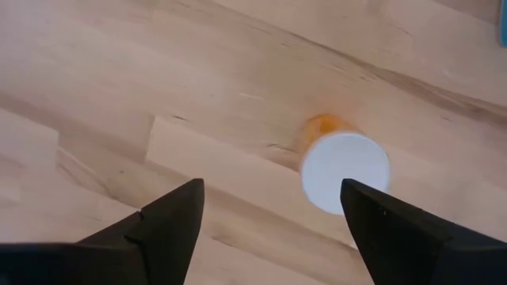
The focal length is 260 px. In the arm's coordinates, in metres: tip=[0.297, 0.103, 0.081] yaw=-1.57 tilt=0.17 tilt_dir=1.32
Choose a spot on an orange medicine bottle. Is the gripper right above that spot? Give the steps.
Orange medicine bottle: at (339, 162)
Spot straight below the gripper: (285, 130)
Offset right in the image ≈ 0.029 m
Offset up in the image ≈ 0.004 m
Image right, in the arm's axes = (cos(yaw), sin(yaw)) = (cos(-1.57), sin(-1.57)) = (0.001, -1.000)
Image up, in the arm's axes = (-sin(yaw), cos(yaw)) = (1.000, 0.001)
Move = offset right * image right + offset up * image up = 0.029 * (0.001, -1.000) + 0.004 * (1.000, 0.001) = (0.004, -0.029) m
New position = tip + move = (0.297, 0.103) + (0.004, -0.029) = (0.301, 0.074) m
Distance to move = sqrt(0.004^2 + (-0.029)^2) = 0.029 m
Lined up (within 0.02 m)? 0.029 >= 0.02, so no
